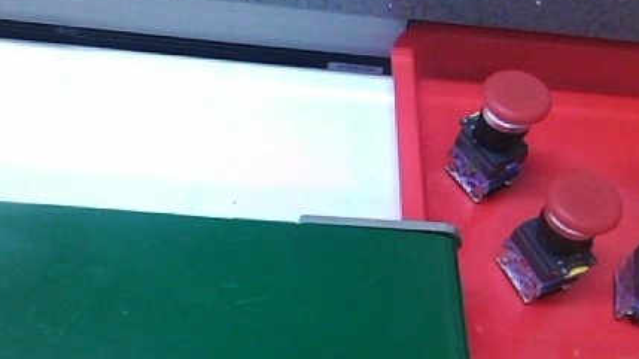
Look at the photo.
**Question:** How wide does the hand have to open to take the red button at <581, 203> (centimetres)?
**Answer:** 3.6

